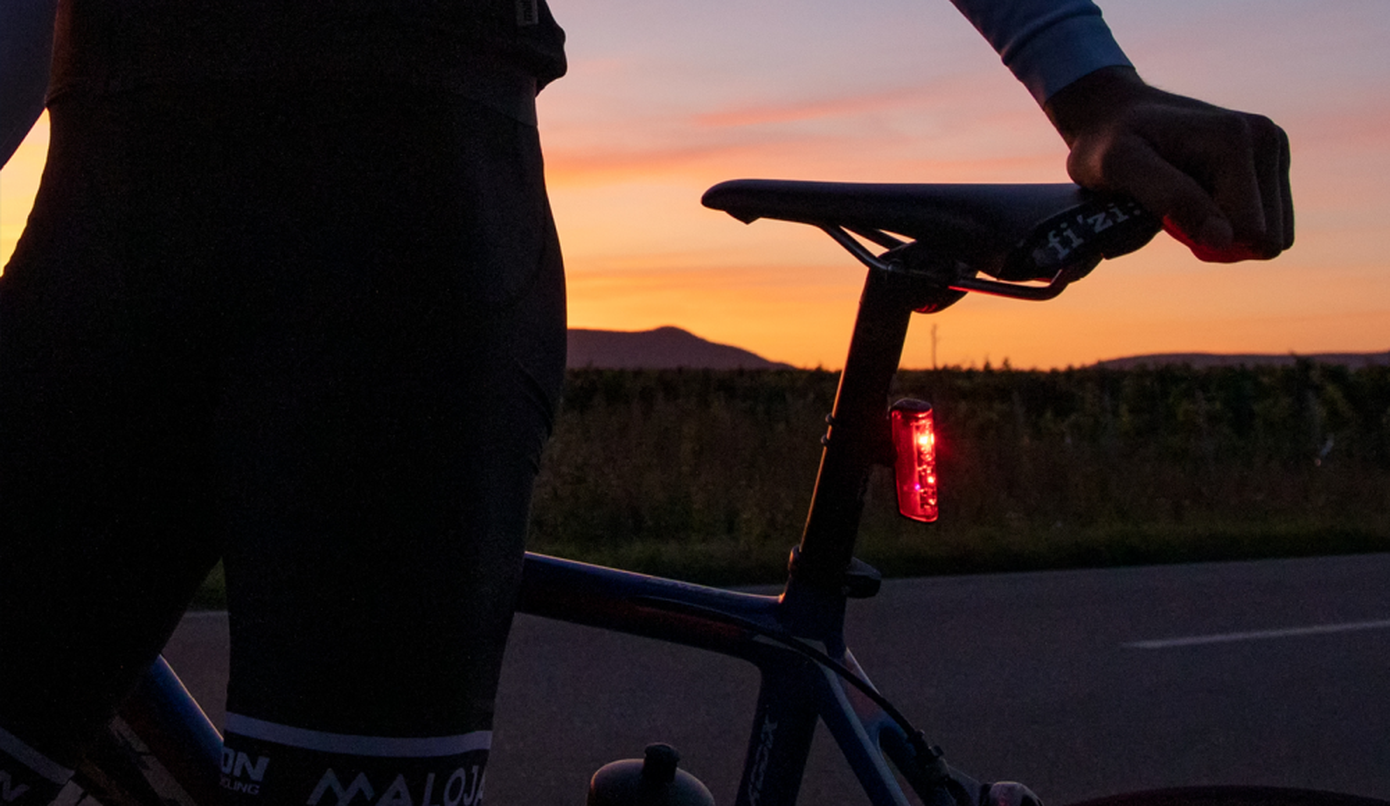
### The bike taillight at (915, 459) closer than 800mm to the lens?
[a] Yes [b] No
b

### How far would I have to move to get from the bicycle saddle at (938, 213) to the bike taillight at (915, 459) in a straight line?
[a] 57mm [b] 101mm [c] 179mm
c

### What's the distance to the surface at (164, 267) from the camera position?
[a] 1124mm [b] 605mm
a

